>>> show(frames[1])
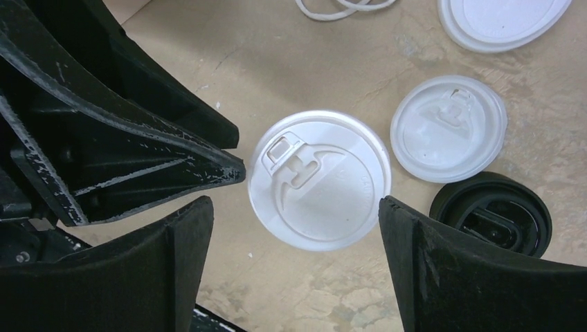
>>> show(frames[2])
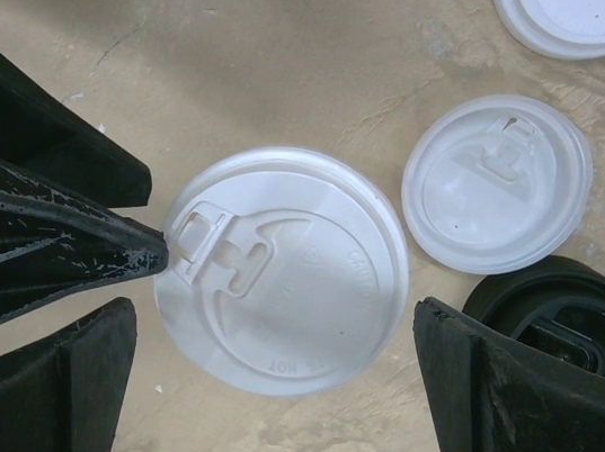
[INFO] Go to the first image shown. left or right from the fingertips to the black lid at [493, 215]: right
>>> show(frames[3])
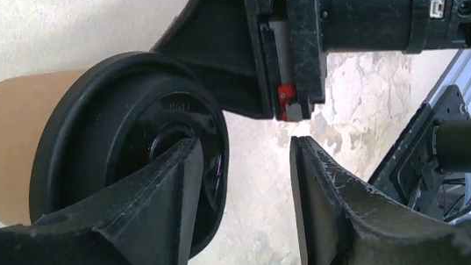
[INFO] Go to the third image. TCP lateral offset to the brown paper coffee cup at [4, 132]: 9.3 cm to the left
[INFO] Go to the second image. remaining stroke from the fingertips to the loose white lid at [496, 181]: 11.1 cm
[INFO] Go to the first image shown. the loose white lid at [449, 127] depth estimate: 26.5 cm
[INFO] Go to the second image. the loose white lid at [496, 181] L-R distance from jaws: 11.6 cm to the right
